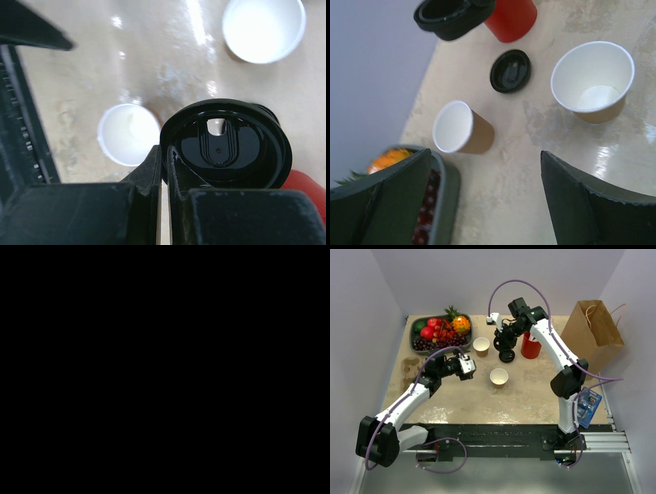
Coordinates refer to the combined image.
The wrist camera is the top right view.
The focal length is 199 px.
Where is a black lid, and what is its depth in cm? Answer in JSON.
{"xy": [450, 18], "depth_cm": 17.1}
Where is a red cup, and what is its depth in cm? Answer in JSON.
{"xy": [511, 20], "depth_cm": 38.5}
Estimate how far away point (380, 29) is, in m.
0.49
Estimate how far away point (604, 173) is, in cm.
26.5
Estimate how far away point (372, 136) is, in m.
0.52
